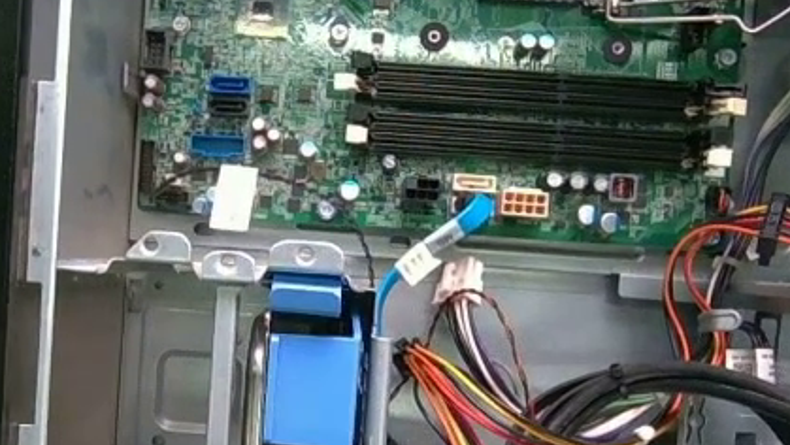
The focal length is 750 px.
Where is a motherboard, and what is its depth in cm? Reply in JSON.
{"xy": [391, 27], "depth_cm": 30.9}
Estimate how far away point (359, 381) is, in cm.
18.1
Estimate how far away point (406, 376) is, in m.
0.320
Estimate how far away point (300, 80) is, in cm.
31.1
